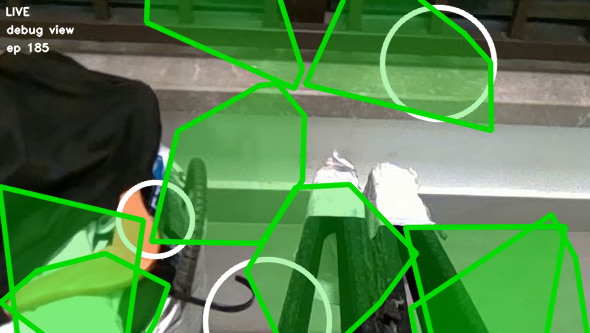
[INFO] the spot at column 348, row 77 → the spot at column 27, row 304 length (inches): 22.1
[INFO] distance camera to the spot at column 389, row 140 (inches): 36.3
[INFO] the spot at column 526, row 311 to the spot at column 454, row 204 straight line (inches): 8.1
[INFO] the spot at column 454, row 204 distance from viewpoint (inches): 38.2
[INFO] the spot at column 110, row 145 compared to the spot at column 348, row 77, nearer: spot at column 110, row 145
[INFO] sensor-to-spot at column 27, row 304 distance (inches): 17.9
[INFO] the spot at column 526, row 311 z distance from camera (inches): 34.0
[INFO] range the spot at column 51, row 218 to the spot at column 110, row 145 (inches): 4.3
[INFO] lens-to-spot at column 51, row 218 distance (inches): 20.6
